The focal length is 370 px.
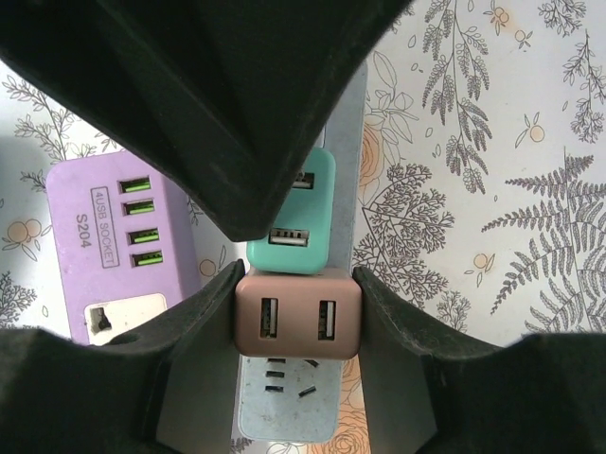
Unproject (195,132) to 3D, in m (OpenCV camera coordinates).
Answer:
(-0.024, -0.021, 0.083)

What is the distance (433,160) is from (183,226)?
129 mm

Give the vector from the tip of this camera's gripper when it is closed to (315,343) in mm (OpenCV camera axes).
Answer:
(5, 17, -35)

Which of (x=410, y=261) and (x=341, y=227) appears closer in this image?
(x=341, y=227)

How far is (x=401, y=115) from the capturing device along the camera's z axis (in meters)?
0.192

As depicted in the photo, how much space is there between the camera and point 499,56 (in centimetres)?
19.4

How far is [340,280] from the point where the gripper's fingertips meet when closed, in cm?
3.4

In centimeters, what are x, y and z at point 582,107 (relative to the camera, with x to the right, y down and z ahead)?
(14.8, -6.3, 19.6)

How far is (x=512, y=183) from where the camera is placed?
194 mm

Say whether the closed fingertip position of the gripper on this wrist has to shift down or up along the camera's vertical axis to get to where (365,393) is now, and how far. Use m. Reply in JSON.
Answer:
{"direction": "down", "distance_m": 0.034}

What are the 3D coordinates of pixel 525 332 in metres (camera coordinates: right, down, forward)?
(0.116, 0.056, 0.194)

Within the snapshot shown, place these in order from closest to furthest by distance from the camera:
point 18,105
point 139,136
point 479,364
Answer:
point 479,364
point 139,136
point 18,105

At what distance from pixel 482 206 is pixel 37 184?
22.6cm

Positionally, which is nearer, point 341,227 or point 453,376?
point 453,376

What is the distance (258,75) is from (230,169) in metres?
0.027

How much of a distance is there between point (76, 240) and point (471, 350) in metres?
0.153

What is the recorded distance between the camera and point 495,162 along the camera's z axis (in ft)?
0.636

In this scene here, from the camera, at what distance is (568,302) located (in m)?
0.195

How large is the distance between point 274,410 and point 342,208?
92mm

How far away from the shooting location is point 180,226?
0.552ft

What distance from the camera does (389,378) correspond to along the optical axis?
3.33 inches

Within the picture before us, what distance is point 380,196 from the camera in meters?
0.191

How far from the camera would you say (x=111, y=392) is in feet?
0.166

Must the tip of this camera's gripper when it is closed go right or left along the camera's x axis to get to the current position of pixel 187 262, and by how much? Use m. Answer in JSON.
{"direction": "left", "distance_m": 0.052}

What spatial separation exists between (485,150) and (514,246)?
0.052m

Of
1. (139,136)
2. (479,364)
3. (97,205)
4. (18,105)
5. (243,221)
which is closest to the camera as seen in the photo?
(479,364)

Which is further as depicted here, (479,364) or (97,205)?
(97,205)
